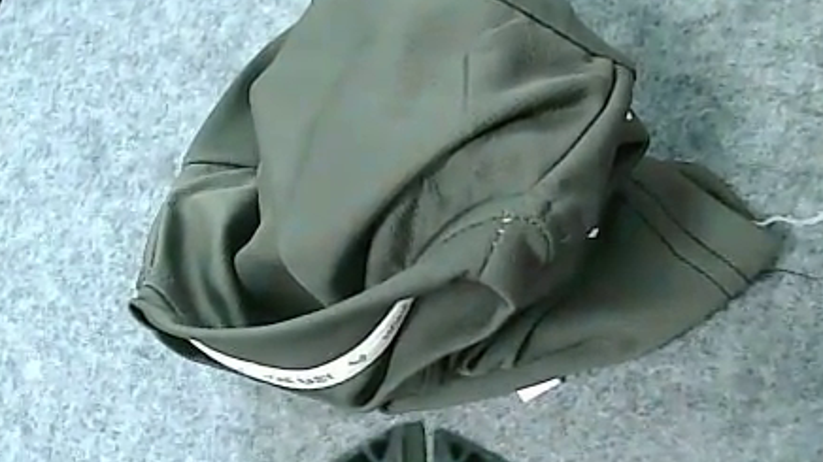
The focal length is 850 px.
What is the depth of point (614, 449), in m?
0.242
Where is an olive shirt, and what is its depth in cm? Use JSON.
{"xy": [423, 168], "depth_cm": 19.8}
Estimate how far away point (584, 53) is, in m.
0.208
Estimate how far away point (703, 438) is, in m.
0.233
